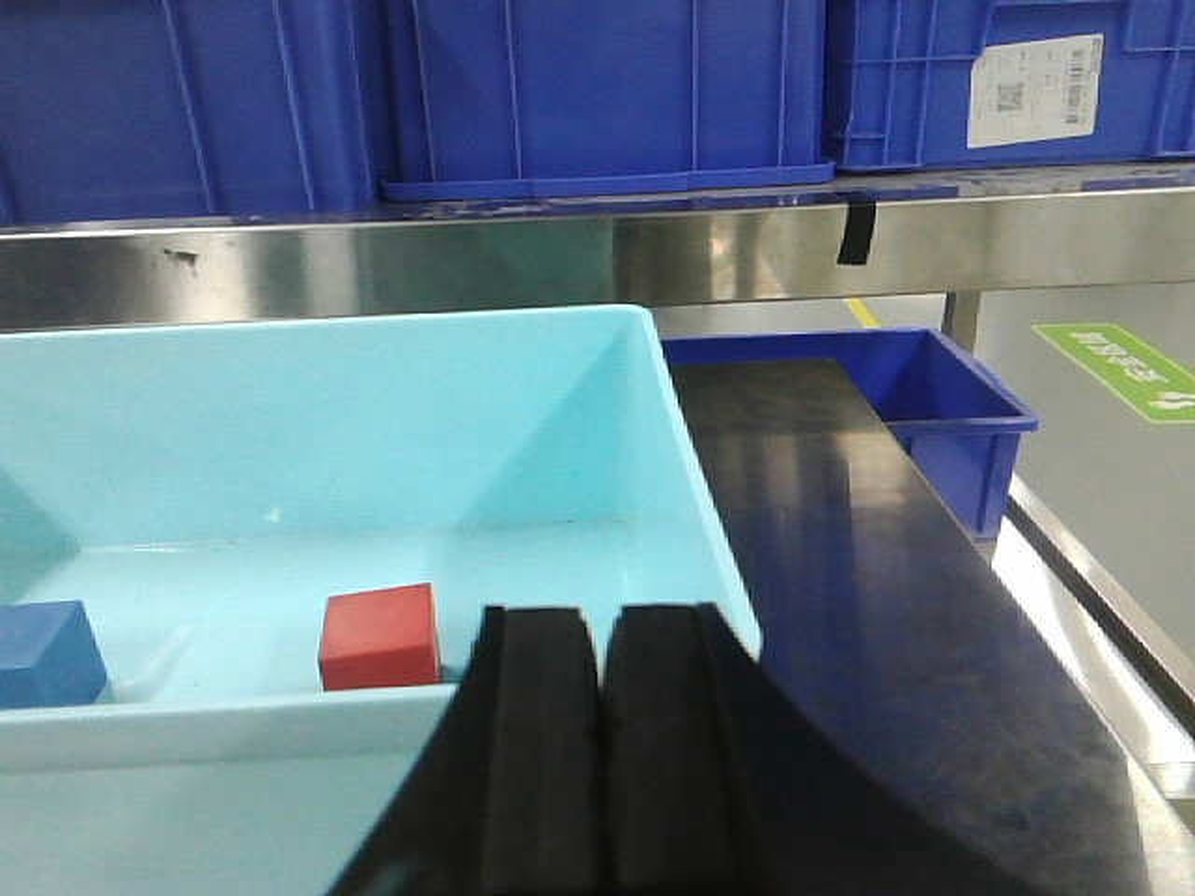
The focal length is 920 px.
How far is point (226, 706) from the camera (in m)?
0.177
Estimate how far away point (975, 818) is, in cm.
26.4
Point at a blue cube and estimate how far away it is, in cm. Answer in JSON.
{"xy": [47, 654], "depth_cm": 29.0}
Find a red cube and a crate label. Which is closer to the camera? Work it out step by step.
Red cube: at (378, 637), depth ≈ 29.2 cm
Crate label: at (1031, 90), depth ≈ 70.5 cm
Depths: 29.2 < 70.5
Closer: red cube
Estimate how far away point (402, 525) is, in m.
0.411
